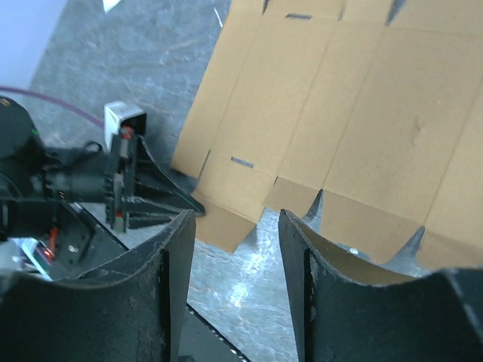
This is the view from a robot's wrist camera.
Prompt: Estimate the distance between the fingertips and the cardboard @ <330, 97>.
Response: ~0.207 meters

